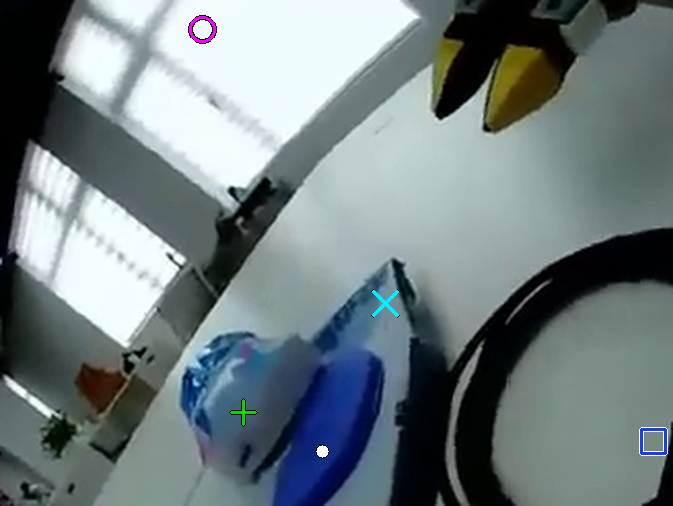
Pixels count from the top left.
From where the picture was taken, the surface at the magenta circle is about 221cm away.
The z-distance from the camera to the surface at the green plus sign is 26cm.
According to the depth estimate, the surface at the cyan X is 25cm from the camera.
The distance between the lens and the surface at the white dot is 19cm.
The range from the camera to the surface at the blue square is 10cm.
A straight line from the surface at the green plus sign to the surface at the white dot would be 8cm long.
